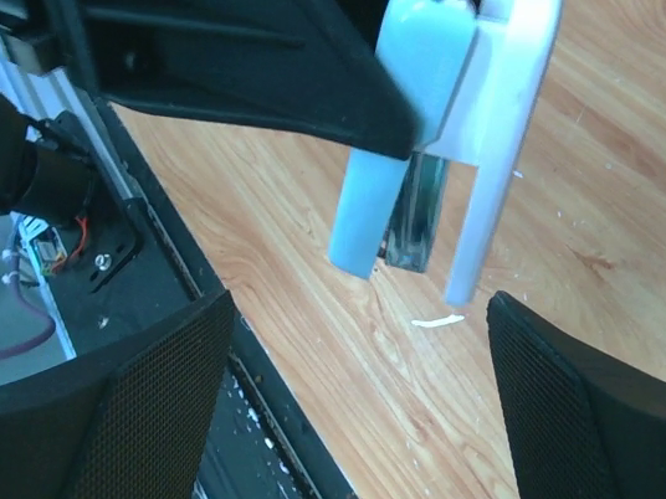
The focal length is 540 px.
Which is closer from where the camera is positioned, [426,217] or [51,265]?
[426,217]

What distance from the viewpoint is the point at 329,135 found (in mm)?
133

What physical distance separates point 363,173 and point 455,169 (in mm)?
225

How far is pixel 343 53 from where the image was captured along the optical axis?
11.6 cm

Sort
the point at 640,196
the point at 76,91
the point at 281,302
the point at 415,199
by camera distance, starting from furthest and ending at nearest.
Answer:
the point at 76,91 → the point at 281,302 → the point at 640,196 → the point at 415,199

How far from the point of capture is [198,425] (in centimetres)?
12.7

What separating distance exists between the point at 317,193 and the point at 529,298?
0.567ft

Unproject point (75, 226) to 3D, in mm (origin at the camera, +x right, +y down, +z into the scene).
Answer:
(-232, -21, 504)

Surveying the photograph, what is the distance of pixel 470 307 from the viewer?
0.329 metres

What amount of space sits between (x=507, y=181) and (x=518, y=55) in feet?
0.107

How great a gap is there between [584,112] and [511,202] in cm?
7.3

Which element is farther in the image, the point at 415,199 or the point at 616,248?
the point at 616,248

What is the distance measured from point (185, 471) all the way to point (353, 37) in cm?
10.1

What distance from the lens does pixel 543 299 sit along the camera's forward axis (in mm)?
307

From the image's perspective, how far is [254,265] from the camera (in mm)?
414

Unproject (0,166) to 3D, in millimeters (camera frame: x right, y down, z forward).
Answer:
(-246, -62, 416)

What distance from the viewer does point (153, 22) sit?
12.1 centimetres

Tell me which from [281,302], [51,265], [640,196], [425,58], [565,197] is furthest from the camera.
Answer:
[51,265]

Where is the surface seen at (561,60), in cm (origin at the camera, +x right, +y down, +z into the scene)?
(14.9, -12.4, 33.3)

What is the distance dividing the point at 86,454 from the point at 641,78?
0.344 m

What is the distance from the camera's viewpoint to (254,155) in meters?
0.439

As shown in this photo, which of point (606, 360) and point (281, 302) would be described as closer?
point (606, 360)

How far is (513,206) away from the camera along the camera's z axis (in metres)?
0.327
